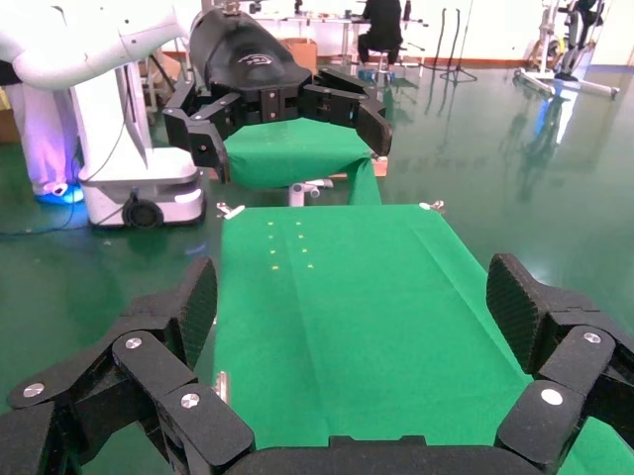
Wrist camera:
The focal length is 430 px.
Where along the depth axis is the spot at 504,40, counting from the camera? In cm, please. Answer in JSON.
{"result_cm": 465.0}
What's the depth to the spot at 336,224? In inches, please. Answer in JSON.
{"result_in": 40.4}
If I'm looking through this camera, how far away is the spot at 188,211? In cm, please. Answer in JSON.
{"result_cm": 187.4}
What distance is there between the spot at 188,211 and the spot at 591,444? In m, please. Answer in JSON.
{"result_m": 1.652}
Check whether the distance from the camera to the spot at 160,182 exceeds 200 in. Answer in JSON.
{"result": false}
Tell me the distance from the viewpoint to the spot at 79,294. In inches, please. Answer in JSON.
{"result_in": 59.6}
